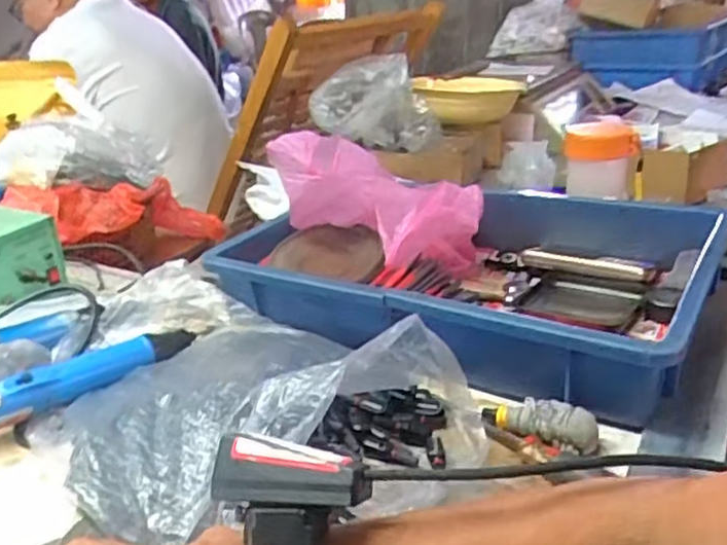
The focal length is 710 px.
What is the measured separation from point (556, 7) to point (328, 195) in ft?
3.454

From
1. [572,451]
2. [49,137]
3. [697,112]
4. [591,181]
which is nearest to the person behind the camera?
[572,451]

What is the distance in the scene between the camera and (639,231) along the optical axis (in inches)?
27.38

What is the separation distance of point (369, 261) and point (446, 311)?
151mm

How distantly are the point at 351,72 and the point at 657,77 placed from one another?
738 mm

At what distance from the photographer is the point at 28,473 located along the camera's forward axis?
0.524m

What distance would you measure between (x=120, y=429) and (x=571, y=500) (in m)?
0.320

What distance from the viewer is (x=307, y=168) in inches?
26.22

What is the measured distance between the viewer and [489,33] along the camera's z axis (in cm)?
157.7

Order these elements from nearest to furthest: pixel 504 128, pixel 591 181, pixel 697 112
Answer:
pixel 591 181 → pixel 504 128 → pixel 697 112

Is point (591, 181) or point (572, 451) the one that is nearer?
point (572, 451)

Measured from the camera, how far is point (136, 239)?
1.184 metres

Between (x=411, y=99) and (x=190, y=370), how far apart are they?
1.924ft

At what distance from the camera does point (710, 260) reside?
0.572 metres

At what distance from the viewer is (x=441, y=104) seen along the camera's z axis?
1.041 m

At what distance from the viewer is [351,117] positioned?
1.011 m

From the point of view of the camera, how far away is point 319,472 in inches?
12.38

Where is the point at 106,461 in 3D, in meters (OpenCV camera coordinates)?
(-0.174, 0.128, 0.473)

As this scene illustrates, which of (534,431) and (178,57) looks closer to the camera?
(534,431)

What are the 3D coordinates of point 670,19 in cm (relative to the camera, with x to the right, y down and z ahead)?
(61.6, -51.0, 147.9)

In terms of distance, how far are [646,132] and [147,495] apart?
0.796m

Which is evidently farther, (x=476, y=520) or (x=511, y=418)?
(x=511, y=418)

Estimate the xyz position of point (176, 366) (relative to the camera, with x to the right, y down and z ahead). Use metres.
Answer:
(-0.159, 0.080, 0.597)
